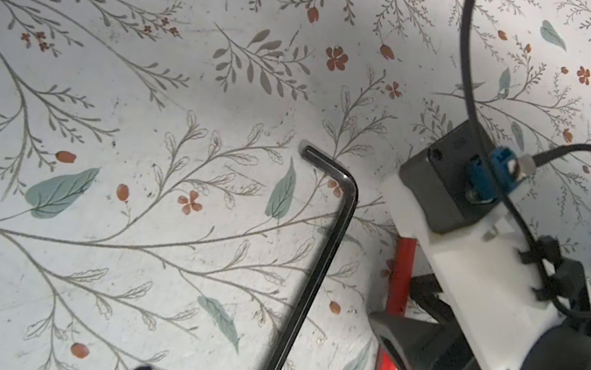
Could you estimate how far the spot at pixel column 306, row 64 is from the camera? Answer: ~27.7 centimeters
How far from the spot at pixel column 453, row 123 is the spot at pixel column 414, row 20? Answer: ~7.8 centimeters
Where along the depth axis is the spot at pixel column 453, row 123, counting from the camera? Answer: ~30.0 centimeters
What distance is the spot at pixel column 589, row 310 from the camera at? Answer: ~18.3 centimeters
Using depth, how far is the spot at pixel column 553, row 94 from the spot at pixel column 21, row 349? Answer: ~38.1 centimeters
